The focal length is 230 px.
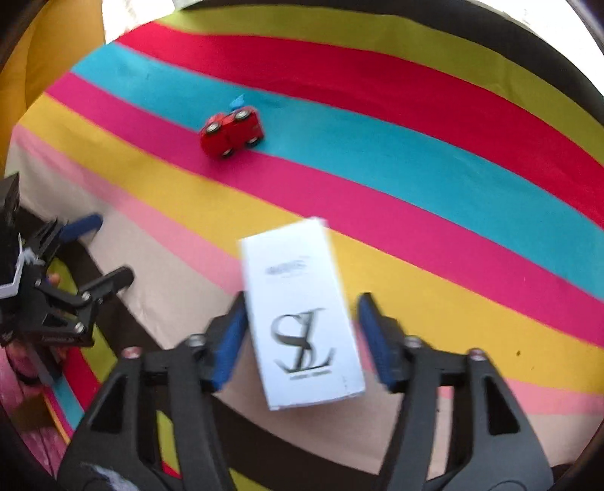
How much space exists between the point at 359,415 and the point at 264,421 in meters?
0.064

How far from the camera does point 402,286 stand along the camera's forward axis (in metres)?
0.147

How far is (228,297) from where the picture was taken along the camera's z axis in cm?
16.4

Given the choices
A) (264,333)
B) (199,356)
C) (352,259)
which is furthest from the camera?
(352,259)

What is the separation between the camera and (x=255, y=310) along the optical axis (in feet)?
0.351

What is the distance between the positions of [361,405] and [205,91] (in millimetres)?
332

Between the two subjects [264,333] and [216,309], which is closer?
[264,333]

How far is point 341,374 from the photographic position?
9.1 centimetres

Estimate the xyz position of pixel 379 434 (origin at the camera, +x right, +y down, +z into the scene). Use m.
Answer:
(0.052, 0.126, 0.113)

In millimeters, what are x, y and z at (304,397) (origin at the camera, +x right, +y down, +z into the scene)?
(1, 66, 88)

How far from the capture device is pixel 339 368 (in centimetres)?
9.2

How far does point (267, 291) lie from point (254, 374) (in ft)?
0.244

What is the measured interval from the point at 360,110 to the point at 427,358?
0.655 feet

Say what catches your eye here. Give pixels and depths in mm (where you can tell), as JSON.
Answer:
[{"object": "white box", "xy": [304, 314], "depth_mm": 103}, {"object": "striped cloth", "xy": [434, 234]}]

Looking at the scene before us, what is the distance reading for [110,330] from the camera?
0.160m

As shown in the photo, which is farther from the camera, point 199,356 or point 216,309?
point 216,309

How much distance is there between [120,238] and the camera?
0.194m

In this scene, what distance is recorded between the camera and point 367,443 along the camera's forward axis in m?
0.111
